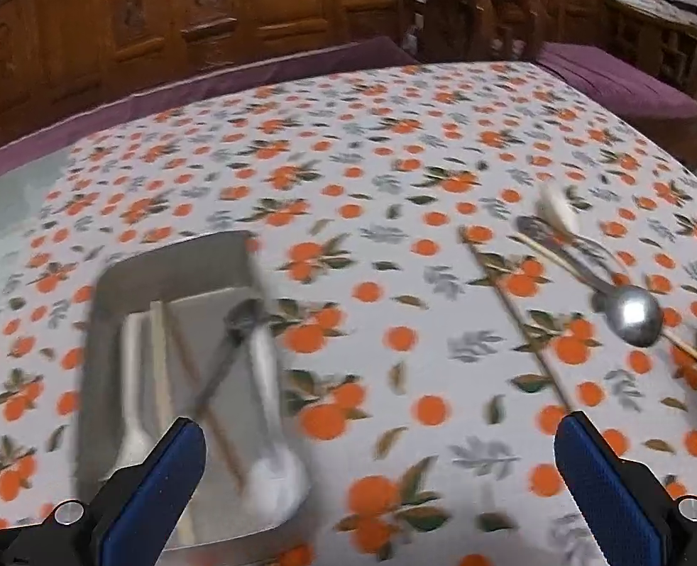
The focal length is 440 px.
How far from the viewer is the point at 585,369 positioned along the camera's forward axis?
258mm

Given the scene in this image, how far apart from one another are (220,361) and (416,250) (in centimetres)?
17.6

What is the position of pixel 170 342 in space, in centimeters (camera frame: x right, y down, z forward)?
(-13.0, 4.2, 29.8)

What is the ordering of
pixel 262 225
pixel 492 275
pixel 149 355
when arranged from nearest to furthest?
pixel 149 355
pixel 492 275
pixel 262 225

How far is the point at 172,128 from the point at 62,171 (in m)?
0.186

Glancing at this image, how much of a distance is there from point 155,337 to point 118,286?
0.047 metres

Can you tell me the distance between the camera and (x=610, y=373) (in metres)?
0.253

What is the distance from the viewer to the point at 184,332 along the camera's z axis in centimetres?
30.4

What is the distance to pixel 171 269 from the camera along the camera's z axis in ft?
1.007

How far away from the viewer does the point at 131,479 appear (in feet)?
0.264

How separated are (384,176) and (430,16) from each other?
0.783 meters

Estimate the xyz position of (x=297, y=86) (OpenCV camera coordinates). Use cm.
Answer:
(-8.5, -31.5, 65.0)

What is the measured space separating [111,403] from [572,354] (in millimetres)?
310

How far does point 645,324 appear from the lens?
261 millimetres

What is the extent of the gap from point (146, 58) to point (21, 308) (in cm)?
106.1

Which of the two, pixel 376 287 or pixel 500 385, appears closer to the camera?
pixel 500 385

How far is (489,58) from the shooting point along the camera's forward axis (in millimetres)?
765

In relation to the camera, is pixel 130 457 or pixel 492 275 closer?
pixel 130 457

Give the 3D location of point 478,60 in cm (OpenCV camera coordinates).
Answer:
(25.7, -45.7, 78.0)

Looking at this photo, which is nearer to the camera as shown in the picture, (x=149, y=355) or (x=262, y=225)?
(x=149, y=355)

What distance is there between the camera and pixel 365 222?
1.257 feet

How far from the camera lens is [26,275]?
0.379 metres

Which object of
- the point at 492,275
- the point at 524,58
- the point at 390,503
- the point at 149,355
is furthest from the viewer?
the point at 524,58
